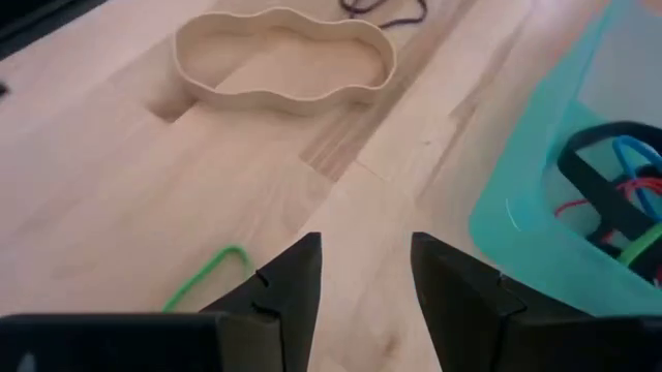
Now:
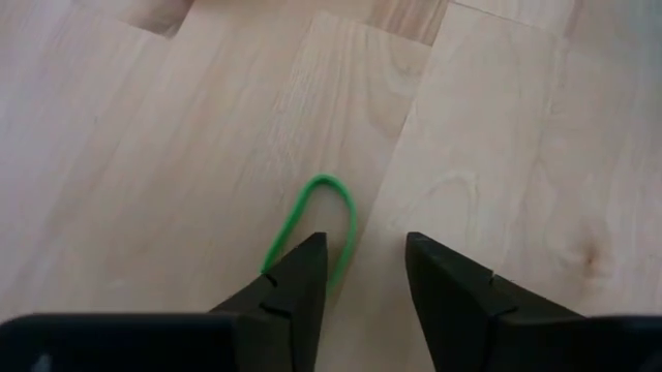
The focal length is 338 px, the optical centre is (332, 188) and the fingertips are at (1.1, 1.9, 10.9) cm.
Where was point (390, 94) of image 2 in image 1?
[299, 205]
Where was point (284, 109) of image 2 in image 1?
[228, 195]
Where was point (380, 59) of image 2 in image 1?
[299, 182]
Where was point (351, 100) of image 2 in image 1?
[273, 202]
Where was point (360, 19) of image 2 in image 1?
[295, 153]
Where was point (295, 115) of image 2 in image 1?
[233, 201]
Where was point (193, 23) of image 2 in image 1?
[187, 120]
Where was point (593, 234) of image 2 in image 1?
[398, 330]
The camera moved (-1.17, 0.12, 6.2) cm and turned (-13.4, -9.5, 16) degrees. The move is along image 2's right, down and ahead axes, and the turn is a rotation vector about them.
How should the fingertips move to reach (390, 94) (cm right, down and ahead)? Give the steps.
Match in image 1: (299, 205)
Lens distortion: small
With the camera's turn undone = (299, 205) rotated by (13.4, 9.5, -16) degrees = (350, 127)
Shift in x = 350 - 390 = -40 px
Pixels from centre = 350 - 332 = 18 px
Depth = (focal length * move right - pixels from centre * move ahead) / shift = (338 * (-1.17) - 18 * 6.2) / (-40) = (-395.46 - 111.6) / (-40) = -507.06 / (-40) = 12.7 cm
Right of the camera = (x - centre x) * depth / focal length = (390 - 332) * 12.7 / 338 = 2.2 cm
Down from the camera = (y - centre y) * depth / focal length = (94 - 188) * 12.7 / 338 = -3.5 cm
Offset = (right, down, depth) - fingertips = (2.2, -3.5, 12.7) - (1.1, 1.9, 10.9) = (1.1, -5.4, 1.8) cm
Would the fingertips close on that exact spot? no
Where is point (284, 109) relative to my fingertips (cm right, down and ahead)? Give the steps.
Match in image 1: (228, 195)
Lens distortion: small
With the camera's turn undone = (228, 195) rotated by (13.4, 9.5, -16) degrees = (280, 137)
Shift in y = 137 - 109 = 28 px
Pixels from centre = 137 - 188 = -51 px
Depth = (focal length * move down - pixels from centre * move ahead) / shift = (338 * 0.12 - (-51) * 6.2) / 28 = (40.56 - (-316.2)) / 28 = 356.76 / 28 = 12.7 cm
Right of the camera = (x - centre x) * depth / focal length = (284 - 332) * 12.7 / 338 = -1.8 cm
Down from the camera = (y - centre y) * depth / focal length = (109 - 188) * 12.7 / 338 = -3.0 cm
Offset = (right, down, depth) - fingertips = (-1.8, -3.0, 12.7) - (1.1, 1.9, 10.9) = (-2.9, -4.9, 1.8) cm
Would the fingertips close on that exact spot? no
